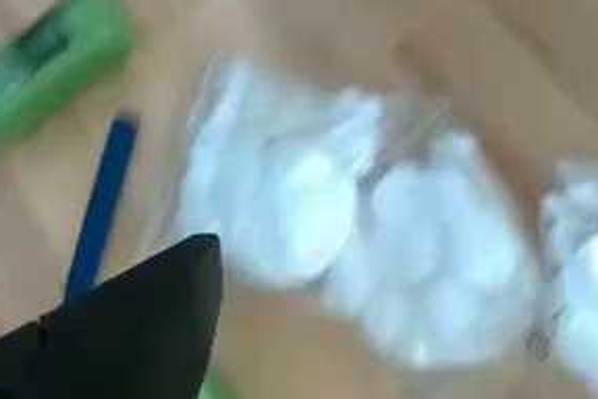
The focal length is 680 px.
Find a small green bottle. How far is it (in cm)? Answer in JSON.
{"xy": [28, 77], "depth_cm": 30.4}
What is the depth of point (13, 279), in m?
0.320
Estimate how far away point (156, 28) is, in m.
0.321
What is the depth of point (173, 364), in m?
0.087
